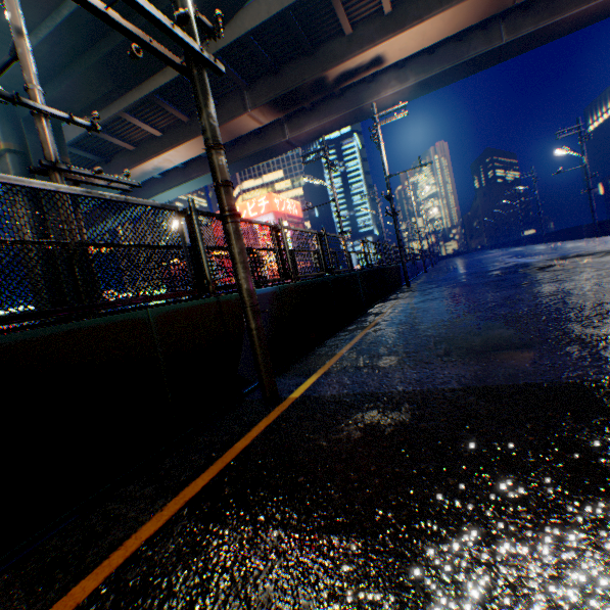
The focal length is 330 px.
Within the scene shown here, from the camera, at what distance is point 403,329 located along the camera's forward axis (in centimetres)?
650

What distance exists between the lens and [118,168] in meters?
25.1

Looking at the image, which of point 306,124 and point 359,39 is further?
point 306,124

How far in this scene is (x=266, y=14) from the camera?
15.7 meters

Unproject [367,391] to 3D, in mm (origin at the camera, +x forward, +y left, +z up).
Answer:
(3518, -668, -937)

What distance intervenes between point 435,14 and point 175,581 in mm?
22116

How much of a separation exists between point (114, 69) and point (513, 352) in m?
19.3

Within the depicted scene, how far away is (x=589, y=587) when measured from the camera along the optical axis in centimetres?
117

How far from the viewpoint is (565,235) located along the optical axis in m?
35.3

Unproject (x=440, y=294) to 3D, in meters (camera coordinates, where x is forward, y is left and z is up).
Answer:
(11.01, -4.54, 0.33)

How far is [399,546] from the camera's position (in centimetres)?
150

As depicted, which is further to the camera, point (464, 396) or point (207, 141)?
point (207, 141)

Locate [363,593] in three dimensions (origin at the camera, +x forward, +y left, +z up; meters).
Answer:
(1.31, -0.23, -1.16)

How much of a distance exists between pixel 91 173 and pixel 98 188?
25.5m

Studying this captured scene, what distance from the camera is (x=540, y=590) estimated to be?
1.19m

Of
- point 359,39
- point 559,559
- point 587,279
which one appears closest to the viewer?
point 559,559

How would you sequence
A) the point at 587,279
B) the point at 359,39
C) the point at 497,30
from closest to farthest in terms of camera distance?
the point at 587,279, the point at 359,39, the point at 497,30

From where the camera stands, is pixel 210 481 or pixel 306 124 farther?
pixel 306 124

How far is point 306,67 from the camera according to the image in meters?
18.7

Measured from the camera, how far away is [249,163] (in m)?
28.3

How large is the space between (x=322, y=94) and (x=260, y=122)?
4.44 metres

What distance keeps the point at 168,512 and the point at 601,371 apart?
3.59m

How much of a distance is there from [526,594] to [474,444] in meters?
1.03
